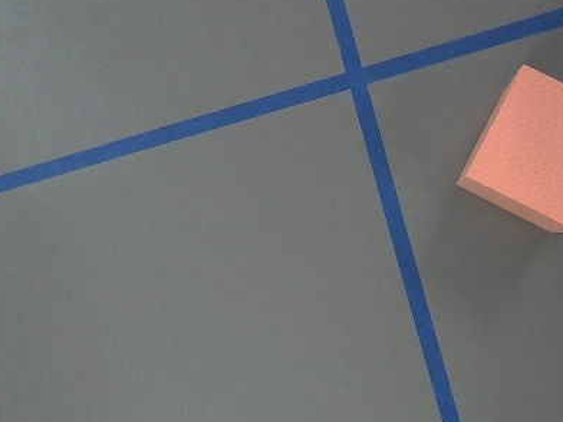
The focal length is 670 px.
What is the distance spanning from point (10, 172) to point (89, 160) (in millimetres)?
50

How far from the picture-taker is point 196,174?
0.404m

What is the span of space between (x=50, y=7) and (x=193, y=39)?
0.090 meters

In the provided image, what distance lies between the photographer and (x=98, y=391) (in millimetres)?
410

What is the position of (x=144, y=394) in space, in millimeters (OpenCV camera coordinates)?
(-81, 110, 405)

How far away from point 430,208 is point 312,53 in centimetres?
11.4

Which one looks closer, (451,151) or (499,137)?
(499,137)

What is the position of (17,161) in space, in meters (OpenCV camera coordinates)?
(-0.159, -0.030, 0.424)

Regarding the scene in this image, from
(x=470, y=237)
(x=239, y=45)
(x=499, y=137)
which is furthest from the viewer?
(x=239, y=45)

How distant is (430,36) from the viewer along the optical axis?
1.253 ft

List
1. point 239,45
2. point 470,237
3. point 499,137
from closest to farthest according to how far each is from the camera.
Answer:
point 499,137, point 470,237, point 239,45

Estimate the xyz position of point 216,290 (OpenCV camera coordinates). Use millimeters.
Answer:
(-38, 47, 400)

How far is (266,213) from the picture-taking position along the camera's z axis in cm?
39.6

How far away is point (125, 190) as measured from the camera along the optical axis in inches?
16.20

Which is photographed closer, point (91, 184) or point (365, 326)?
point (365, 326)

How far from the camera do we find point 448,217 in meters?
0.377

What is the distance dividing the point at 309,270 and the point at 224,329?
2.42 inches

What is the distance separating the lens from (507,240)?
1.218ft

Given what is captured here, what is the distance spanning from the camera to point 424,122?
38.1cm

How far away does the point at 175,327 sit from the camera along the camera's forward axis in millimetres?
403

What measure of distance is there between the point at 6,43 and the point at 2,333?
176mm

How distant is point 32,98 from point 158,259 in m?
0.125

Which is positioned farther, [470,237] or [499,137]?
[470,237]
